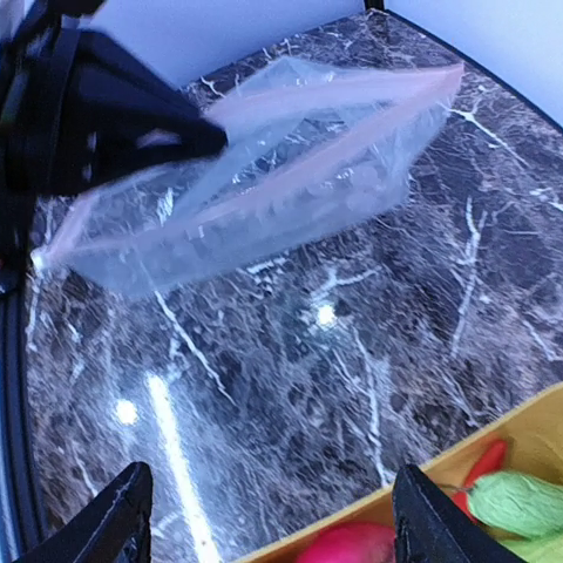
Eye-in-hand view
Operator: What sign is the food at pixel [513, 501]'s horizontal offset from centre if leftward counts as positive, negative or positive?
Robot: negative
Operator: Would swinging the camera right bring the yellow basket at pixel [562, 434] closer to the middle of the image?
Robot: yes
